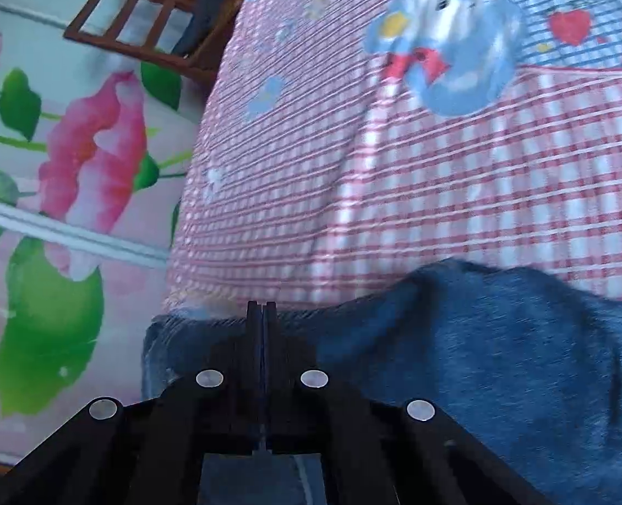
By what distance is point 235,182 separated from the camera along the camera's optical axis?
0.318 m

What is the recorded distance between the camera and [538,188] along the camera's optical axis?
0.124 meters

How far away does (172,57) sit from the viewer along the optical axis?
0.868m

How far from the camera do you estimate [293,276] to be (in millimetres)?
229

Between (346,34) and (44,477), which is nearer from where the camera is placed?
(44,477)

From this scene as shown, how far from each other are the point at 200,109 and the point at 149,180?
1.343 feet

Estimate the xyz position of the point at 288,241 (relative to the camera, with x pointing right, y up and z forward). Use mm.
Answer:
(-16, 8, 240)

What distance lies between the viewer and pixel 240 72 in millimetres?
380

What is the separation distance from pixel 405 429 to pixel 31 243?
3.989 ft

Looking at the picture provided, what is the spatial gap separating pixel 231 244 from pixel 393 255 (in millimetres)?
167

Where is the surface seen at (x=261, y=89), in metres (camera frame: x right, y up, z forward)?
(-0.049, 0.172, 0.328)

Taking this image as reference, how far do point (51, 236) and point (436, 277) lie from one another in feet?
3.897

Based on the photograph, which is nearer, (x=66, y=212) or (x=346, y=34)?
(x=346, y=34)

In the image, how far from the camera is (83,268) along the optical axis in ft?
3.189

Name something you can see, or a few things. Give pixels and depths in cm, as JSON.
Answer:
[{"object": "bedspread", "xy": [429, 136], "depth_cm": 17.2}, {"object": "jeans", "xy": [511, 356], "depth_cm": 11.3}]

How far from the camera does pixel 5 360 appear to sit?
0.745 meters

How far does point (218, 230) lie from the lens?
322 millimetres

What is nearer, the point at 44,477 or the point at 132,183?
the point at 44,477
